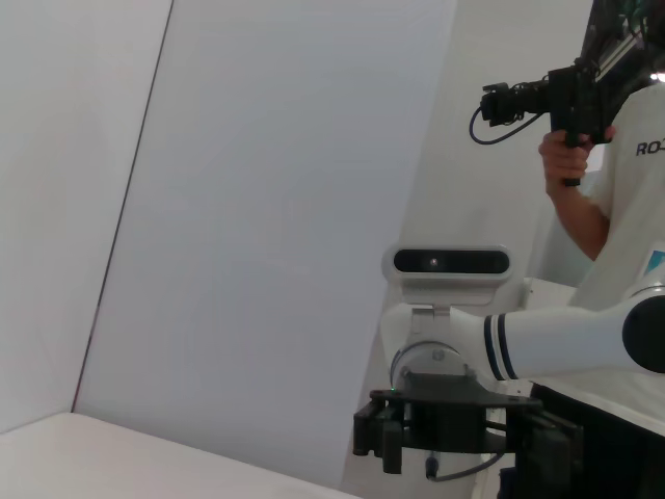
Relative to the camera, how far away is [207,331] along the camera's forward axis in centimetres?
88.6

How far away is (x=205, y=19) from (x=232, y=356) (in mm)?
479

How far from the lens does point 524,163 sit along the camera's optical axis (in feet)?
6.126

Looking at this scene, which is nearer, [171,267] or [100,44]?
[100,44]

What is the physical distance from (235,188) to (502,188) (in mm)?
1174

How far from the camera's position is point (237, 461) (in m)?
0.872

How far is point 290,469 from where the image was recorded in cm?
88.0

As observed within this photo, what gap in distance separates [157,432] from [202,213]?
309mm

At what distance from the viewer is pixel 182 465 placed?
30.72 inches

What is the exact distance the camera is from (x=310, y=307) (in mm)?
892

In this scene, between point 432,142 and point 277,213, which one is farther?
point 432,142

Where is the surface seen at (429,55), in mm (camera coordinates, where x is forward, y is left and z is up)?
(903, -148, 279)

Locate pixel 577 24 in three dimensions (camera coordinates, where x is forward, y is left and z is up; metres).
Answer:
(1.890, -0.744, 0.674)

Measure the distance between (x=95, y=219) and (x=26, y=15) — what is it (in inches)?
11.25

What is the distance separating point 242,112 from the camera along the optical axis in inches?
35.50

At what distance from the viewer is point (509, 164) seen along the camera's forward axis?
6.140ft

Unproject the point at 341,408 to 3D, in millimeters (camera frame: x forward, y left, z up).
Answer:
(888, -22, -219)

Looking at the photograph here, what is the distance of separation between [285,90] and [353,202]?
186mm

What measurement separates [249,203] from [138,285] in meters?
0.192

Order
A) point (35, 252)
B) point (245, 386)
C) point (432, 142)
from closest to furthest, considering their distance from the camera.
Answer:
1. point (35, 252)
2. point (245, 386)
3. point (432, 142)

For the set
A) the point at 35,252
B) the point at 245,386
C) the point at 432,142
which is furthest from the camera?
the point at 432,142

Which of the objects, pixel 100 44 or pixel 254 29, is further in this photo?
pixel 254 29

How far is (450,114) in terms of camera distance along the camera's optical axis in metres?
1.919
